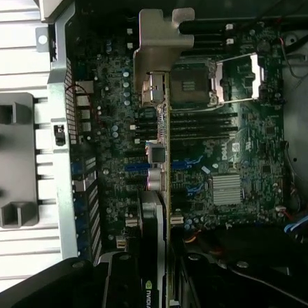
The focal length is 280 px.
- What's the distance from my viewpoint to pixel (82, 199)? Tell me briefly.
- Pixel (82, 199) appears at a camera distance of 30.2 cm.
- How far into the scene is the motherboard located at (230, 144), counting from the camera? Use a full sentence.
- The motherboard located at (230, 144) appears at a camera distance of 42.5 cm.
- Does pixel (303, 162) fall at a range of less than 88 cm from the camera? Answer yes or no.
- yes
- Tell me the distance between the camera and pixel (80, 77). Tell me briefly.
- The range from the camera to pixel (80, 77) is 38.6 cm.
- Checking: how far is pixel (291, 205) from my camera right now? Tell me briefly.
- Pixel (291, 205) sits 43.8 cm from the camera.
- distance from pixel (80, 77) to the motherboard located at (230, 144)? Tell me briefly.
- Straight-line distance, pixel (80, 77) to the motherboard located at (230, 144): 24.3 cm.
- How far away does pixel (226, 179) sit from the point where this was shot? Tell me briefly.
- In camera coordinates, pixel (226, 179) has a depth of 42.3 cm.
- Any idea how far pixel (291, 205) is from pixel (226, 179)? Use a full sentence.
- The direct distance between pixel (291, 205) and pixel (226, 179) works out to 11.4 cm.
